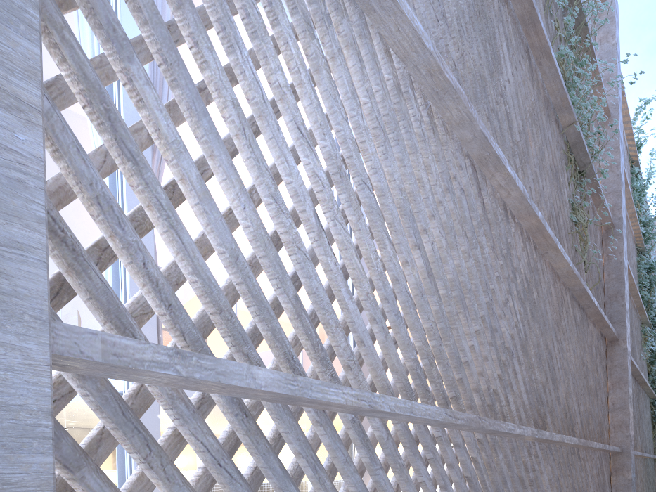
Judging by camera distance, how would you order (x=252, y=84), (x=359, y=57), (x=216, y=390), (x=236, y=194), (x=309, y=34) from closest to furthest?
(x=216, y=390)
(x=236, y=194)
(x=252, y=84)
(x=309, y=34)
(x=359, y=57)

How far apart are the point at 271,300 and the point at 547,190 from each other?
2211 mm

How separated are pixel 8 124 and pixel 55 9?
293 millimetres

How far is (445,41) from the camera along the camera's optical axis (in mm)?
1919

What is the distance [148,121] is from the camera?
0.82 meters

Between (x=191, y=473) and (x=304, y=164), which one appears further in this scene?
(x=191, y=473)

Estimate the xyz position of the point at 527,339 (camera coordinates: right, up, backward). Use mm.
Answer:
(772, -340, -2277)

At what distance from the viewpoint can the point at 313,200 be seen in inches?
47.6

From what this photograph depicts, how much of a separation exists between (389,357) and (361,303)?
13cm

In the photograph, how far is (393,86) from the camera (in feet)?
4.99

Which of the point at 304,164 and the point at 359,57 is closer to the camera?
the point at 304,164

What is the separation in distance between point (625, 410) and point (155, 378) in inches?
163

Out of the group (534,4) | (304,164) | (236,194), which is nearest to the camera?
(236,194)

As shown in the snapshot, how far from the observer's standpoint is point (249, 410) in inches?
35.4

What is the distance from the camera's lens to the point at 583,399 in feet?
10.5

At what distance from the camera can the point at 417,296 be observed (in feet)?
4.73

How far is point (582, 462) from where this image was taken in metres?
2.99

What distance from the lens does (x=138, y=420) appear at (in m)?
0.64

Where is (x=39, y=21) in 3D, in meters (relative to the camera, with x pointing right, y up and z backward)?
(-0.22, 0.16, -0.53)

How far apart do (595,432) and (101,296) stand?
353cm

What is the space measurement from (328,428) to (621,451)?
359 centimetres

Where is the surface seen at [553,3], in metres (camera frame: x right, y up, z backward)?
(1.12, 1.11, -3.56)
